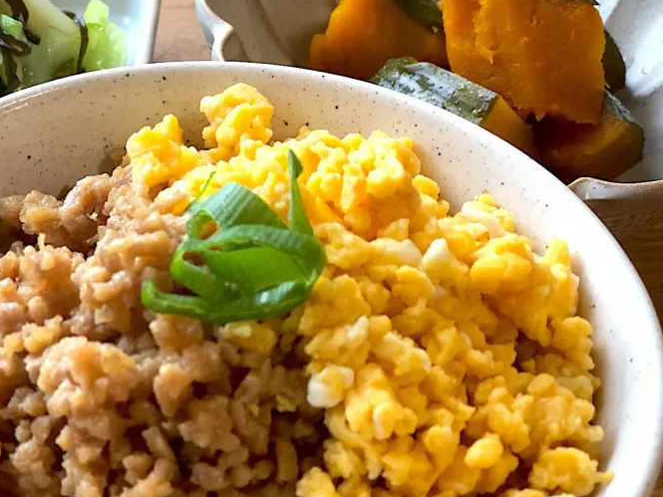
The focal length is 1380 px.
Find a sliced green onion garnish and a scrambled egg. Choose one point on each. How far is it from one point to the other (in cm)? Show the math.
Sliced green onion garnish: pixel (241, 258), depth ≈ 20.0 cm
Scrambled egg: pixel (414, 368), depth ≈ 19.4 cm
Gap in the image plane ≈ 2.9 cm
Depth gap = 20.0 - 19.4 = 0.6 cm
Total distance = √(gap in the image plane² + depth gap²) = √(2.9² + 0.6²) = 3.0 cm
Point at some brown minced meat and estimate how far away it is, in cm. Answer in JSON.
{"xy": [115, 439], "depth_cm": 19.3}
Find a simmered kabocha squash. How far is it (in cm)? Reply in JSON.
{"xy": [457, 98], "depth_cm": 28.7}
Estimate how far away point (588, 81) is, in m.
0.300
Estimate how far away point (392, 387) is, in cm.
19.3
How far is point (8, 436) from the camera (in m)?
0.205
